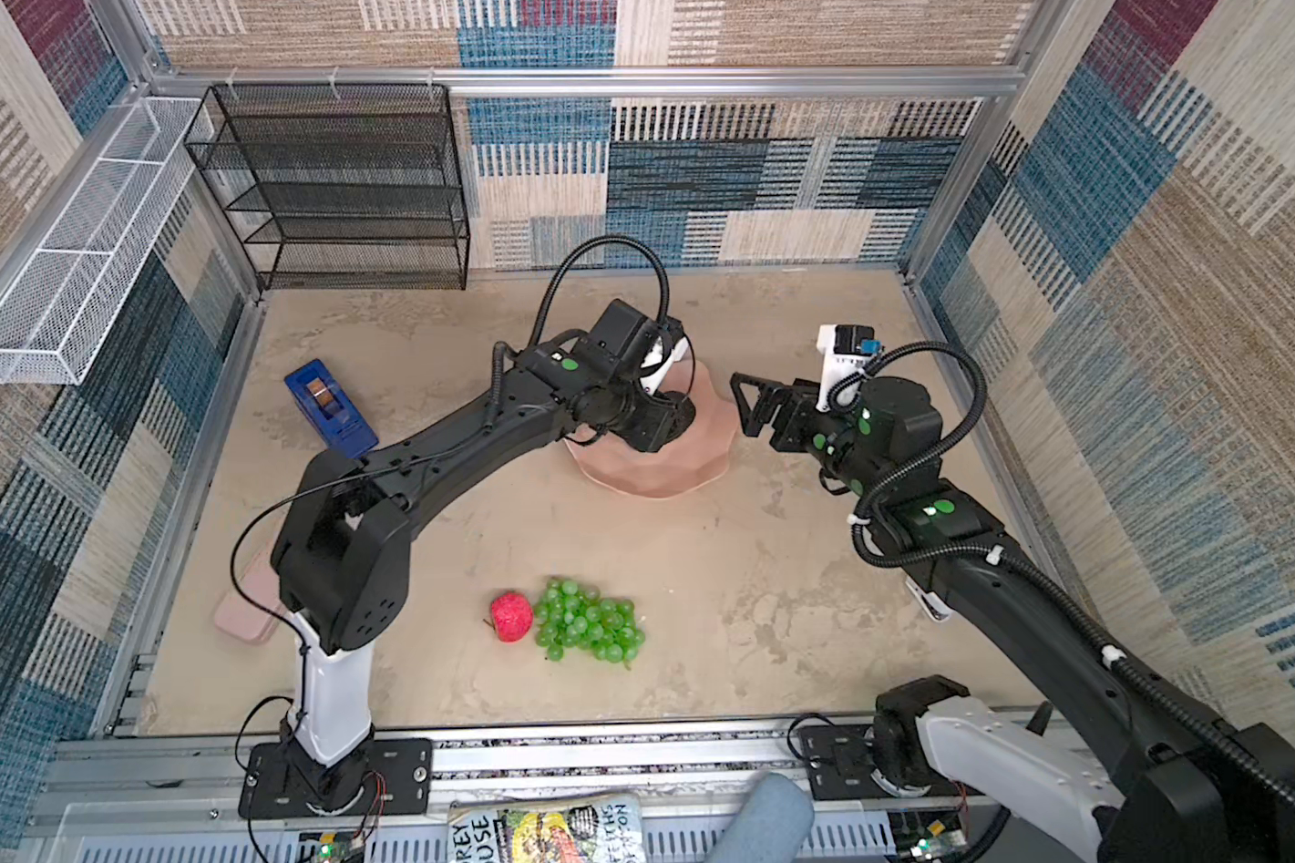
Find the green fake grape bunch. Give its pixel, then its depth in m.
(570, 614), 0.816 m
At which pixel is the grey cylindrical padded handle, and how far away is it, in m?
(774, 806), 0.705 m
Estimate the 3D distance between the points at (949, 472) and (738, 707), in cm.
45.7
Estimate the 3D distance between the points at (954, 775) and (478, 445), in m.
0.520
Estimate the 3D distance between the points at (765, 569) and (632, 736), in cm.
26.6
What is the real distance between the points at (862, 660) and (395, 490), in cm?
64.2
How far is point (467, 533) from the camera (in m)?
0.934
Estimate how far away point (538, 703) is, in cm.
80.1
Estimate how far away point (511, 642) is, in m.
0.813
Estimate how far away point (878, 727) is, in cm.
68.4
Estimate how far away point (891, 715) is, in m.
0.674
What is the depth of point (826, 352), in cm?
71.5
